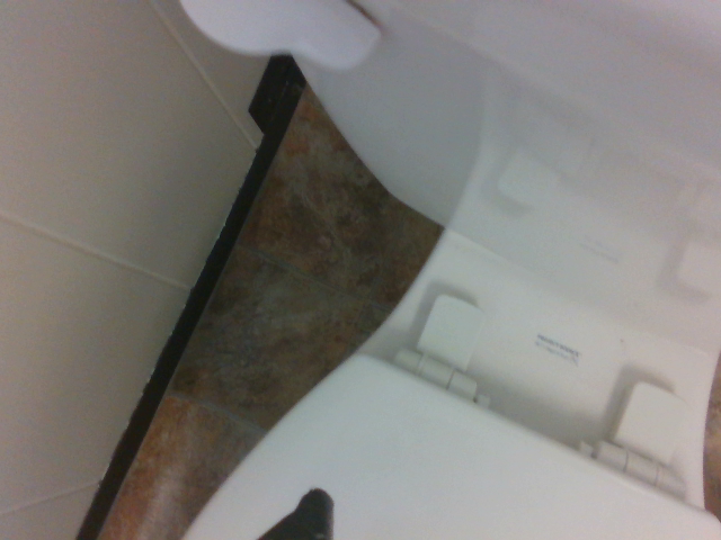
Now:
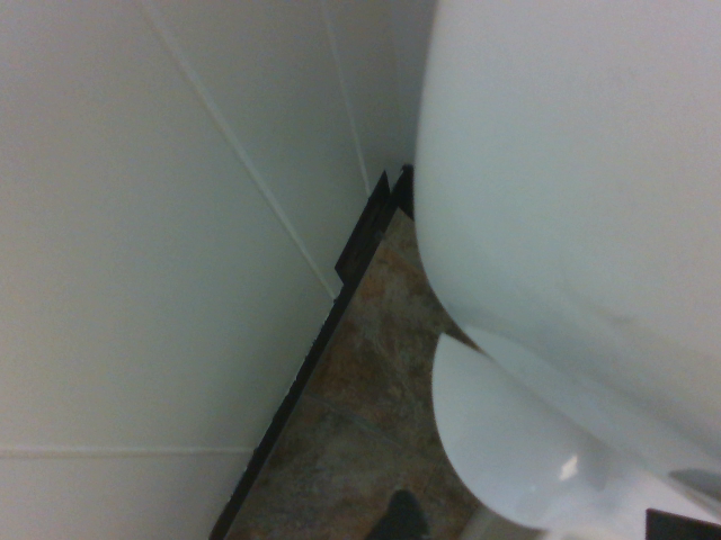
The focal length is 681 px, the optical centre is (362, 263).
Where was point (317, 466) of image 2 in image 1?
[256, 311]
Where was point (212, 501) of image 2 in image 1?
[151, 327]
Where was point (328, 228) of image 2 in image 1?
[232, 63]
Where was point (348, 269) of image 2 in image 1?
[266, 118]
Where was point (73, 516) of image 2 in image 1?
out of view
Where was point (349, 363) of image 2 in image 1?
[280, 217]
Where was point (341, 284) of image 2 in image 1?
[261, 133]
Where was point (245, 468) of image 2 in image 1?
[182, 305]
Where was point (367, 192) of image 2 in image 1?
hidden
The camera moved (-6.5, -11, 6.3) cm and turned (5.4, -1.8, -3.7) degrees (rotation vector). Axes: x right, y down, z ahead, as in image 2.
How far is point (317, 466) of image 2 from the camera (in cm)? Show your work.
Match in image 1: (256, 311)
Lens distortion: small
Corrected for the turn = (256, 311) rotated by (-5.4, 1.8, 3.7) degrees = (272, 369)
Parallax in y = 369 − 466 = -97 px
Pixels from centre = 369 − 263 = 106 px
Depth = (focal length × move down − pixels from centre × move ahead) ÷ parallax = (681 × (-11) − 106 × 6.3) ÷ (-97) = (-7491 − 667.8) ÷ (-97) = -8158.8 ÷ (-97) = 84.1 cm
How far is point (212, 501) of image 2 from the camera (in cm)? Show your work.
Match in image 1: (151, 327)
Lens distortion: small
Corrected for the turn = (151, 327) rotated by (-5.4, 1.8, 3.7) degrees = (166, 378)
Parallax in y = 378 − 501 = -123 px
Pixels from centre = 378 − 263 = 115 px
Depth = (focal length × move down − pixels from centre × move ahead) ÷ parallax = (681 × (-11) − 115 × 6.3) ÷ (-123) = (-7491 − 724.5) ÷ (-123) = -8215.5 ÷ (-123) = 66.8 cm
